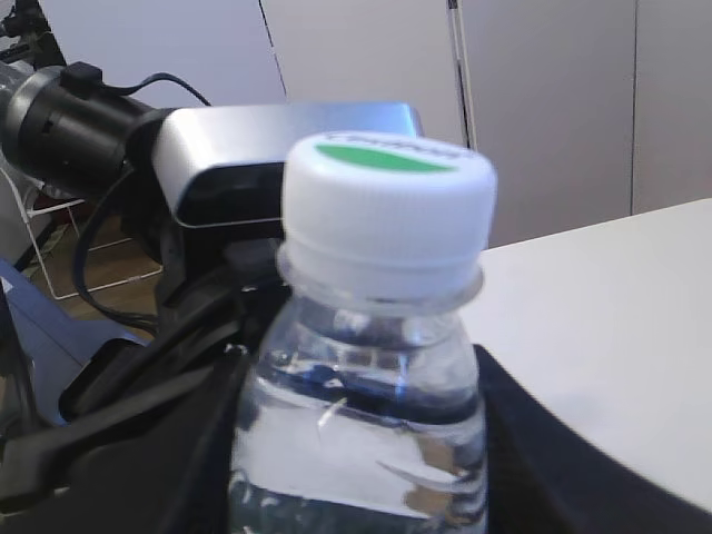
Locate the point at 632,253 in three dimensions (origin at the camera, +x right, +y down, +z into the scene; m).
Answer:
(0.349, 0.009, 0.699)

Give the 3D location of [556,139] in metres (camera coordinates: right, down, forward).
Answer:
(0.481, -0.258, 1.329)

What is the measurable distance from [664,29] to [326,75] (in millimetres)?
775

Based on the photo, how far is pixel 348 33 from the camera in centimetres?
120.3

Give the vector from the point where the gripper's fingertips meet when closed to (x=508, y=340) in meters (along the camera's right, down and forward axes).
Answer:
(0.171, 0.081, 0.494)

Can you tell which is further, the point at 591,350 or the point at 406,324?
the point at 591,350

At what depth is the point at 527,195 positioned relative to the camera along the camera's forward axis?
1.380 meters

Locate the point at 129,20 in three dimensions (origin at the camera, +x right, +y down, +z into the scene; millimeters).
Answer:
(-494, -486, 1188)

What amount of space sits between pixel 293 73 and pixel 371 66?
18.7 cm

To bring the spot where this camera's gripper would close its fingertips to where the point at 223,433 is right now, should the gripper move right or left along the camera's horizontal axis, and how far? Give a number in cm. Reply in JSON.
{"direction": "left", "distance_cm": 2.1}

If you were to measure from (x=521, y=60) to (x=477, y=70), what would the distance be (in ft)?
0.338

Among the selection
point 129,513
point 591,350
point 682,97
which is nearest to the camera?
point 129,513

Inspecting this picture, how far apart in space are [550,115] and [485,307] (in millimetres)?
786

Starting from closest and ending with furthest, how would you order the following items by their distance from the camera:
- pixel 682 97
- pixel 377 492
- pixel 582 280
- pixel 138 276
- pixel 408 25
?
pixel 377 492, pixel 582 280, pixel 408 25, pixel 682 97, pixel 138 276

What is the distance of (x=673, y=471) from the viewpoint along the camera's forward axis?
438 millimetres

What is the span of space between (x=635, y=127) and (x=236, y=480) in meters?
1.512

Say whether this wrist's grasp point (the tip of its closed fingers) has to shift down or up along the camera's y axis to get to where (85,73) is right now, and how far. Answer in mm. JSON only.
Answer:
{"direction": "up", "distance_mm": 108}

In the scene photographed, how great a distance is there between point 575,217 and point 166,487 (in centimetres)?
150.6

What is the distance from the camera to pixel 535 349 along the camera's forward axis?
0.593 meters

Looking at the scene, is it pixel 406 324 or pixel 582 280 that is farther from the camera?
pixel 582 280

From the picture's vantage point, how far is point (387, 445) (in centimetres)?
9.0

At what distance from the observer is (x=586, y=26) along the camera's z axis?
4.011ft

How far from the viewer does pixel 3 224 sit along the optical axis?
2703 millimetres

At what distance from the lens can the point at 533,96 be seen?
4.143 ft

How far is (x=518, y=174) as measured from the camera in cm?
134.6

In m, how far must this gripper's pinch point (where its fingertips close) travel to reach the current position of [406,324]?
0.028

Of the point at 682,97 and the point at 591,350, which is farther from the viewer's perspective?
the point at 682,97
